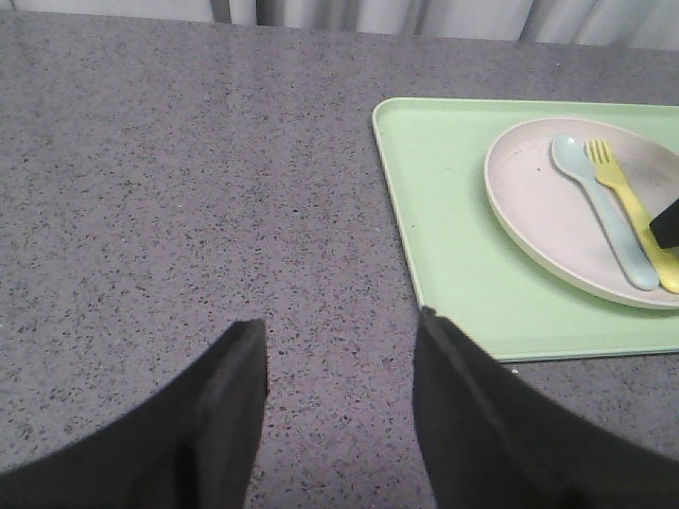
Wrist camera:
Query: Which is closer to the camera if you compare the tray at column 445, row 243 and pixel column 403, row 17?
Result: The tray at column 445, row 243
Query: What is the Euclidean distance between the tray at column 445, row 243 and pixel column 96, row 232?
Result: 24.6 cm
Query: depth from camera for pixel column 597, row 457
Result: 6.6 cm
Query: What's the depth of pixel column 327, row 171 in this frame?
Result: 42.5 cm
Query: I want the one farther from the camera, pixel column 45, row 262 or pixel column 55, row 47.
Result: Pixel column 55, row 47
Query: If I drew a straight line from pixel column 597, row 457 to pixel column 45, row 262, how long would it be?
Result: 34.9 cm
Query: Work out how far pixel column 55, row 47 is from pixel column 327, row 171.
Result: 29.1 cm
